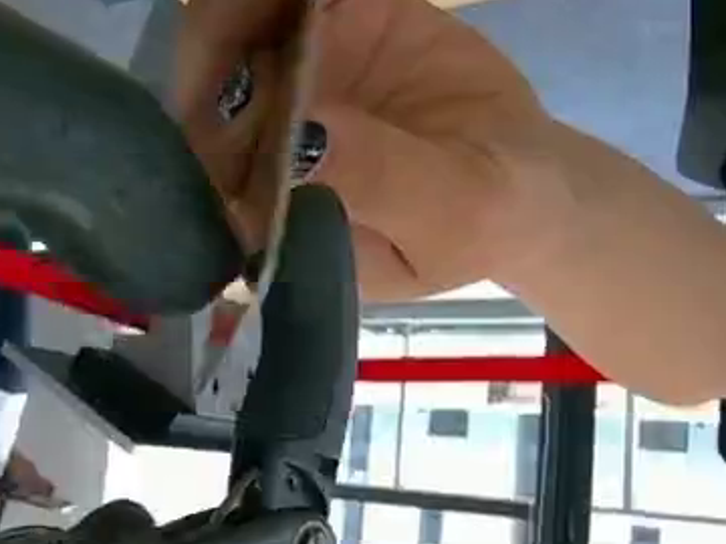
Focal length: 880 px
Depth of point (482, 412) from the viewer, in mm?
3707 mm
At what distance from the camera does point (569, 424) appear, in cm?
327.1 cm
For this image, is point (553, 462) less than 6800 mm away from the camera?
Yep
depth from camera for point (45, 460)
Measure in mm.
2910 mm
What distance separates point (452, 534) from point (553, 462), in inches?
24.4 in
